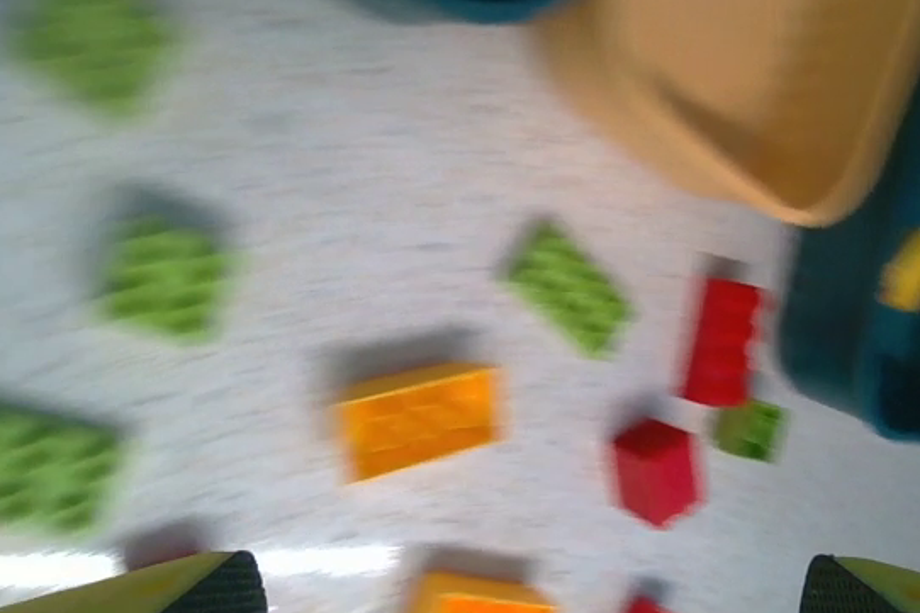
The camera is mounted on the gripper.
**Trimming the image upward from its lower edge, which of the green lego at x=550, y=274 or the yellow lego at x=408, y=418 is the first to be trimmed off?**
The yellow lego

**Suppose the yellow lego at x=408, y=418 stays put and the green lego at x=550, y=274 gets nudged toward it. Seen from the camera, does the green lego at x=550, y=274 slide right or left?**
Left

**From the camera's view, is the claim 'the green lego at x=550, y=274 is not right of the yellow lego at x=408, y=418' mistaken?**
Yes

